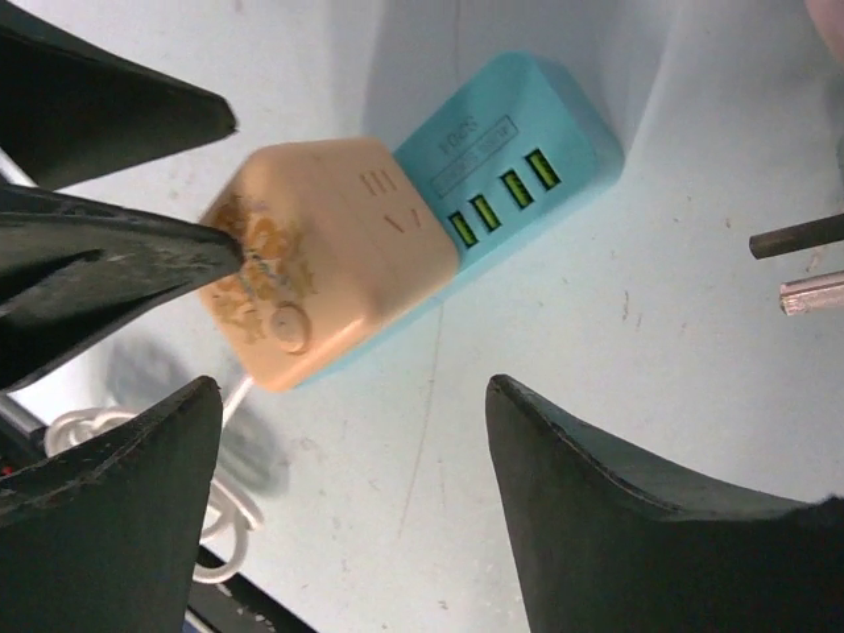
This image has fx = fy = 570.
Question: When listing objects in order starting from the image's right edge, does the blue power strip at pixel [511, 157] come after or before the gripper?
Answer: Before

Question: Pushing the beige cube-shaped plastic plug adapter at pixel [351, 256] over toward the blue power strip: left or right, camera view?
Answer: Right

